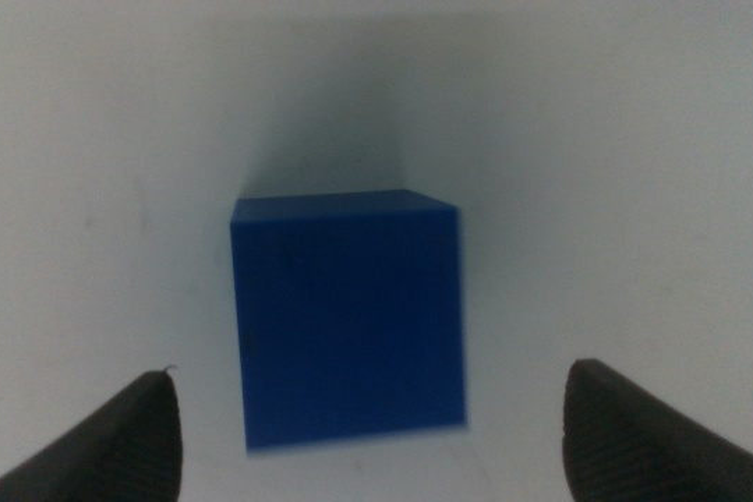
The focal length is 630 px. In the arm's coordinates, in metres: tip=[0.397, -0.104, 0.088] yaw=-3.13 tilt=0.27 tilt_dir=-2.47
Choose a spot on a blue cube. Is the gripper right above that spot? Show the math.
Blue cube: at (350, 321)
Going straight down, the gripper lands at: (347, 374)
Offset right in the picture ≈ 0.001 m
Offset up in the picture ≈ 0.012 m
Picture right, in the arm's axes = (cos(yaw), sin(yaw)) = (cos(-3.13), sin(-3.13)) = (-1.000, -0.012)
Picture up, in the arm's axes = (-sin(yaw), cos(yaw)) = (0.012, -1.000)
Move = offset right × picture right + offset up × picture up = 0.001 × (-1.000, -0.012) + 0.012 × (0.012, -1.000) = (-0.001, -0.012) m
New position = tip + move = (0.397, -0.104) + (-0.001, -0.012) = (0.396, -0.116) m
Distance to move = √((-0.001)² + (-0.012)²) = 0.012 m
Lined up (within 0.02 m)? 0.012 < 0.02, so yes
